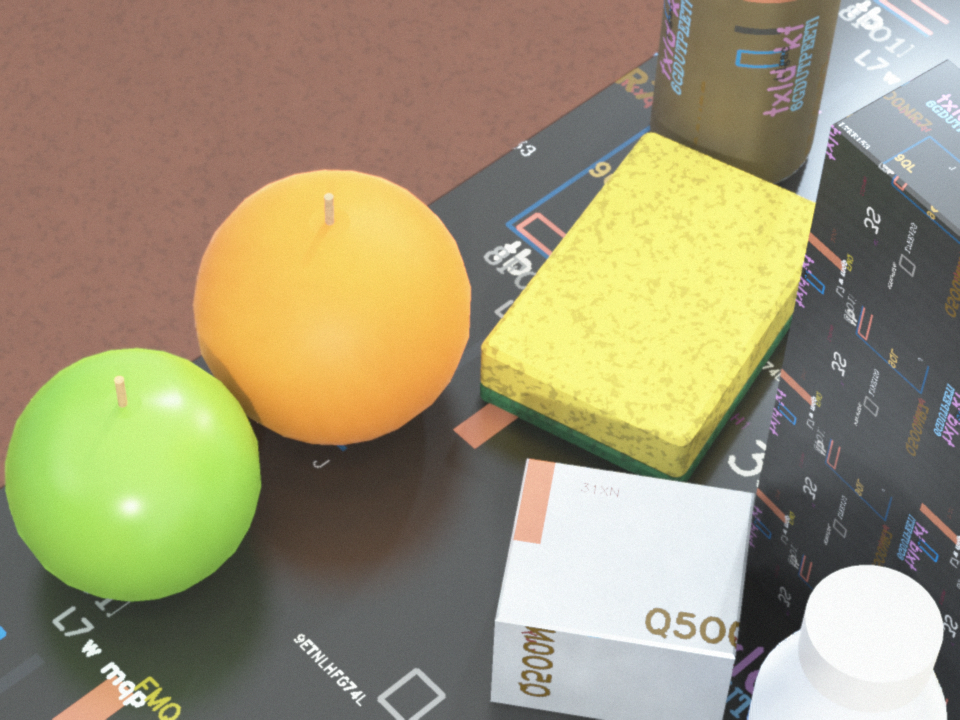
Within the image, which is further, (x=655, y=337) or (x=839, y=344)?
(x=655, y=337)

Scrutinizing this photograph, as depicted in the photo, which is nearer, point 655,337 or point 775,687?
point 775,687

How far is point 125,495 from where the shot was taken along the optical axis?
598mm

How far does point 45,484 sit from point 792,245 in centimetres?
23.6

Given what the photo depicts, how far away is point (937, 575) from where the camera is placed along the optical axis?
56.8 centimetres

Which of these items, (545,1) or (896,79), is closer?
(896,79)

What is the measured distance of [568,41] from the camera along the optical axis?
1766 millimetres

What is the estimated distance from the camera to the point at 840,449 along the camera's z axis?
1.896 feet

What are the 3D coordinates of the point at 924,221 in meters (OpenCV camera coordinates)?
(0.096, -0.030, 0.503)

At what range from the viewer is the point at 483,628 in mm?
641

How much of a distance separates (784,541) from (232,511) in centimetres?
14.8

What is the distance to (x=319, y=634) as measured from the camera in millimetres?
638

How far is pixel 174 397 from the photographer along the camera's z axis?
2.003 ft

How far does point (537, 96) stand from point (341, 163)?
0.523ft

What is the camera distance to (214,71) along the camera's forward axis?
1737 mm

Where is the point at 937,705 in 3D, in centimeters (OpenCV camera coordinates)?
(10.3, 7.8, 52.7)

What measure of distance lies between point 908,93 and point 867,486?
0.11 meters
